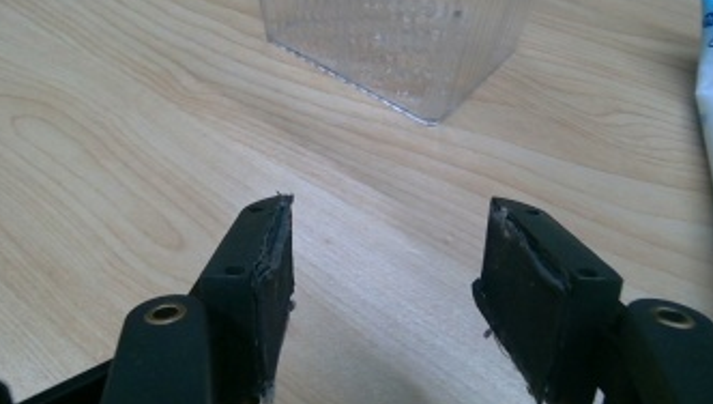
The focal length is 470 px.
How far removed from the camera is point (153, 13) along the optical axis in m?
0.240

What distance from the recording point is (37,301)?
14.4 cm

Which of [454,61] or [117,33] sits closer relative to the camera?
[454,61]

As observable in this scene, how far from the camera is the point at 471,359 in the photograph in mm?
136

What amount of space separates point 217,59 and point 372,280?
134mm

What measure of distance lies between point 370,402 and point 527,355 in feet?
0.190

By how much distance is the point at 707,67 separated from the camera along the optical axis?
0.198 meters

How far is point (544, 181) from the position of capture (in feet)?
0.584

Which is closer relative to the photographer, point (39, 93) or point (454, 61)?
point (454, 61)

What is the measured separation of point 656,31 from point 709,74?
2.22 inches

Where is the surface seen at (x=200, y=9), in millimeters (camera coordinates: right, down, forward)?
(-81, -100, 243)

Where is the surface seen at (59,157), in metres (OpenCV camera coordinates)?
(-0.116, -0.017, 0.180)

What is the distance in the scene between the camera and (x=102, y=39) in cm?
22.6

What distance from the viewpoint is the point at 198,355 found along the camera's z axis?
61 millimetres

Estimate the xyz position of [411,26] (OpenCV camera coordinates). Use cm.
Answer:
(1.9, -6.1, 16.6)

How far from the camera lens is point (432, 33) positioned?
16.2cm

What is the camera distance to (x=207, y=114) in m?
0.196

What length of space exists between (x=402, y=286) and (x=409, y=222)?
2.5 centimetres

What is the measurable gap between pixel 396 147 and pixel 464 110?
0.037 metres

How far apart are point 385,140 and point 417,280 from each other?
6.3 cm

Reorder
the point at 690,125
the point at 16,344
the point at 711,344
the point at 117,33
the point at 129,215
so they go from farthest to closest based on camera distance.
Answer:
the point at 117,33 > the point at 690,125 > the point at 129,215 > the point at 16,344 > the point at 711,344

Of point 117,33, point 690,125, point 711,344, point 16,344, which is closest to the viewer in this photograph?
point 711,344

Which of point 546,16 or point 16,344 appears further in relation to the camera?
point 546,16
